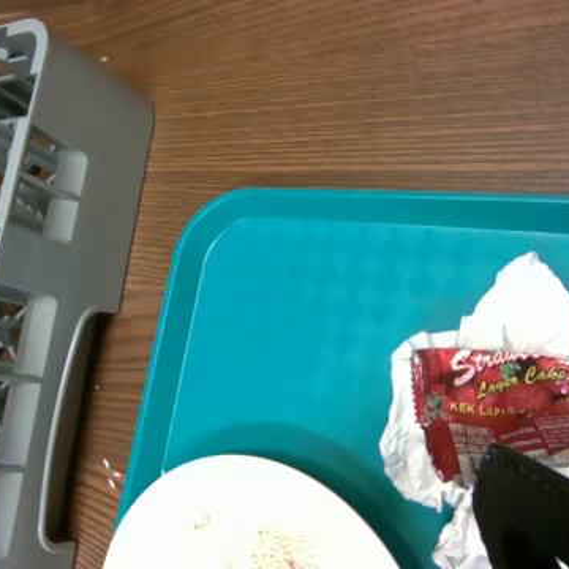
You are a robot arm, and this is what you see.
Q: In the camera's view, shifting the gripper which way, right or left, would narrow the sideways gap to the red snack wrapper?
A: right
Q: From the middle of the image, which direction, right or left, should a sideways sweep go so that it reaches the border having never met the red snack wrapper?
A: left
